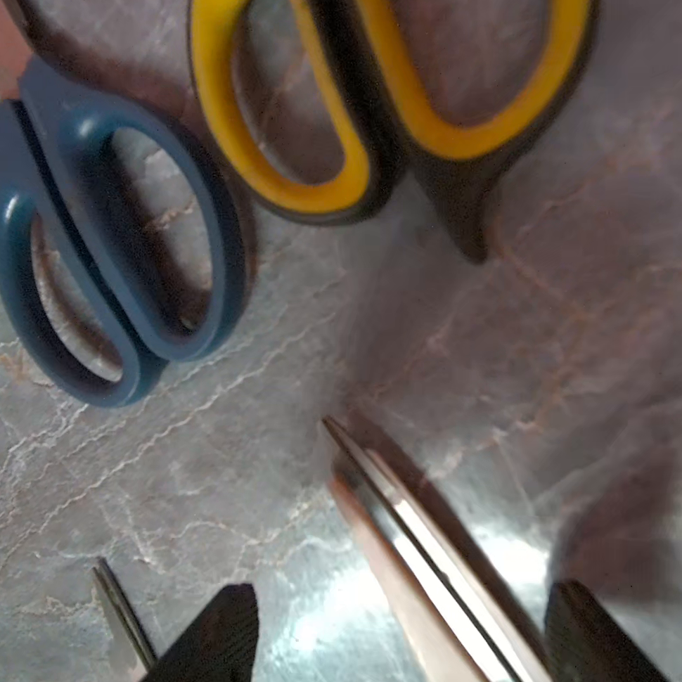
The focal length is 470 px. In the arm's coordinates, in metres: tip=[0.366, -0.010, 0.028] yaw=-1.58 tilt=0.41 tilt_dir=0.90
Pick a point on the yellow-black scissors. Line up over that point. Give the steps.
Yellow-black scissors: pixel (391, 131)
Spot straight below the gripper: (413, 582)
Error right in the picture ≈ -0.003 m
Error up in the picture ≈ 0.087 m
Picture right, in the arm's axes = (cos(yaw), sin(yaw)) = (cos(-1.58), sin(-1.58)) = (-0.009, -1.000)
Picture up, in the arm's axes = (-sin(yaw), cos(yaw)) = (1.000, -0.009)
Move = error right * picture right + error up * picture up = -0.003 * (-0.009, -1.000) + 0.087 * (1.000, -0.009) = (0.087, 0.002) m
Target = tip + move = (0.366, -0.010) + (0.087, 0.002) = (0.453, -0.008) m
Length of the move = sqrt(0.087^2 + 0.002^2) = 0.087 m
Lined up to begin with (within 0.02 m)? 0.087 >= 0.02, so no
